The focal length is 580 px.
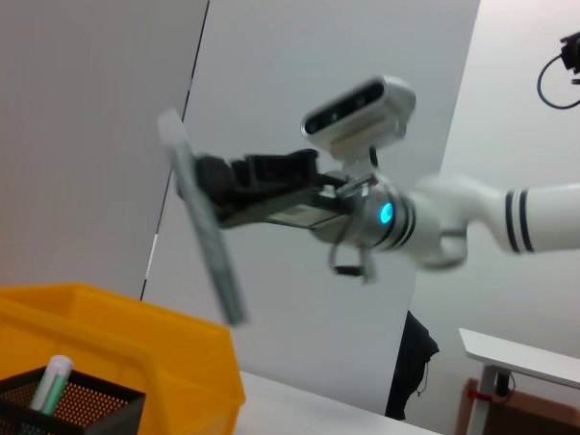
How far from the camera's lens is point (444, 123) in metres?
0.823

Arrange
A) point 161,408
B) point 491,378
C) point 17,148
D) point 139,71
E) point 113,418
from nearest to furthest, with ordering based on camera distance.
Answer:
point 113,418
point 161,408
point 17,148
point 139,71
point 491,378

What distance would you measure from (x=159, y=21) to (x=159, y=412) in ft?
1.701

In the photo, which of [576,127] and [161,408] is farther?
[576,127]

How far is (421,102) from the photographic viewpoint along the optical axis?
82.8 centimetres

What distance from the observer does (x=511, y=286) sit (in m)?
2.430

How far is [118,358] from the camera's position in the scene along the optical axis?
1.466ft

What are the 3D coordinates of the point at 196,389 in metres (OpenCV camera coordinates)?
(-0.089, 0.163, 0.558)

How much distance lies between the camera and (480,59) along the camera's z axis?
2.474m

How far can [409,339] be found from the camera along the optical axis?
4.830 feet

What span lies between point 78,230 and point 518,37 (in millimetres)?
2255

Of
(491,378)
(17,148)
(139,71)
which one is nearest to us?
(17,148)

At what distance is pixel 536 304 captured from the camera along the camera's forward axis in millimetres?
2412

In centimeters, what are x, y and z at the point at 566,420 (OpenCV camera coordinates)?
(94.6, 69.6, 203.5)

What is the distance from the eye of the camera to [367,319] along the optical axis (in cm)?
83.2

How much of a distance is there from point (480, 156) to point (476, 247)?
38.2 centimetres

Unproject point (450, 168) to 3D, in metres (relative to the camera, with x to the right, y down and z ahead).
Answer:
(0.677, -0.205, 2.487)

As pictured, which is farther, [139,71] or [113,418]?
[139,71]

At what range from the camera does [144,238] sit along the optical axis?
0.853m

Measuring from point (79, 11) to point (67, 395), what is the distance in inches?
15.75

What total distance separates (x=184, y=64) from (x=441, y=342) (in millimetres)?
1960

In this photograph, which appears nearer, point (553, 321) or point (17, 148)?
point (17, 148)

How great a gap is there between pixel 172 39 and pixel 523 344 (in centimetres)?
210.5
